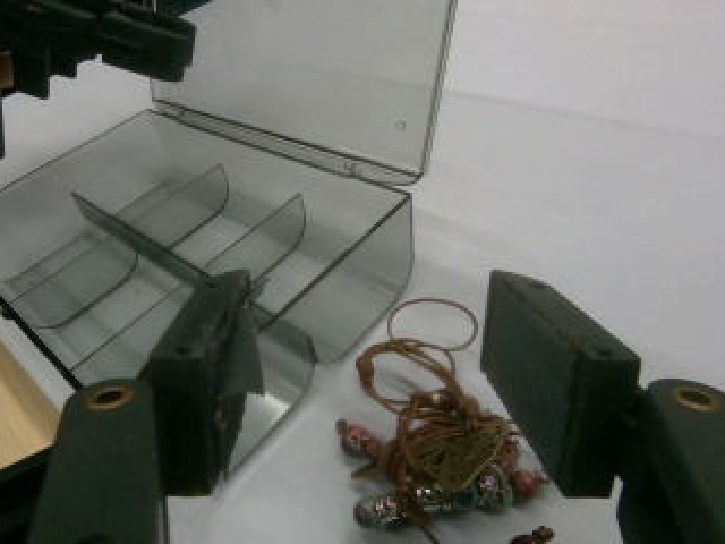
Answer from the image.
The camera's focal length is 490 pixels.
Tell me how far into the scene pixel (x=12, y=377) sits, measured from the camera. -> 22.4 cm
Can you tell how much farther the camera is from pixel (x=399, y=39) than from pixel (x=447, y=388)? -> 2.6 cm
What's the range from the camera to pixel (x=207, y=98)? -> 25.0 cm
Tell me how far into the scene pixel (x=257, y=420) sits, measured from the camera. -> 16.5 cm
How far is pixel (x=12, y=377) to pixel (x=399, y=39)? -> 23.1 cm
